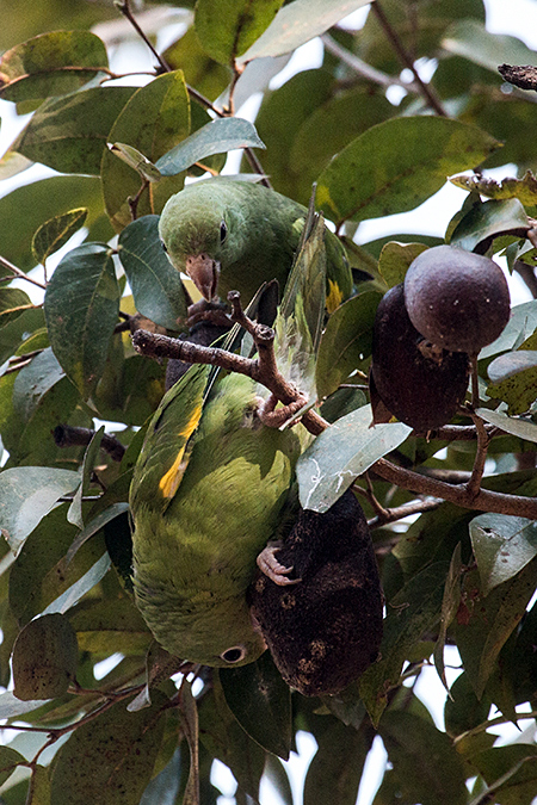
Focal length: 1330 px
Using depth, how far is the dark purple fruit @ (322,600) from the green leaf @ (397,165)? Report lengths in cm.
About 27.0 centimeters.
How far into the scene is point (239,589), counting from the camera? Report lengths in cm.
About 60.1 centimeters.
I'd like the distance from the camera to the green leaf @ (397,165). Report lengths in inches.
About 28.3 inches.
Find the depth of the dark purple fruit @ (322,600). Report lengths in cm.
About 55.7 centimeters.
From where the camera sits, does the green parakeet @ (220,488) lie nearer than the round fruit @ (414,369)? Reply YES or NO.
NO.
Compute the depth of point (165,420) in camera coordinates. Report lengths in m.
About 0.639 meters.
